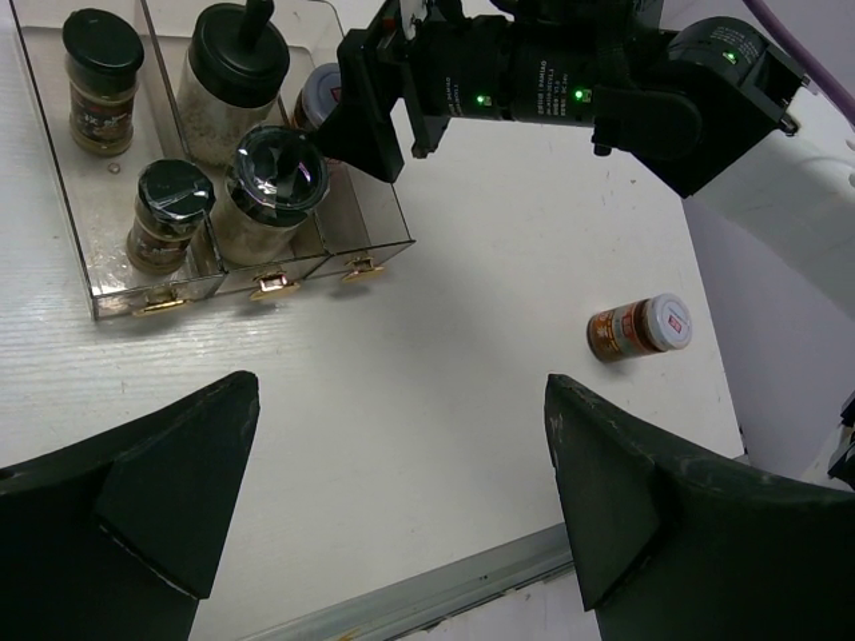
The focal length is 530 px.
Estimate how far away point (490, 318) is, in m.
0.548
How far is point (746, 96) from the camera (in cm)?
23.9
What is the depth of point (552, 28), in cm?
28.0
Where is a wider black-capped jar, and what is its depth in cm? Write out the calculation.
Location: (277, 176)
Edges: (225, 179), (310, 215)
Apparent size = sqrt((310 - 225)^2 + (215 - 179)^2) = 92 px
True size: about 5.7 cm
Depth = focal length * true size / apparent size = 530 * 5.7 / 92 = 32.8 cm
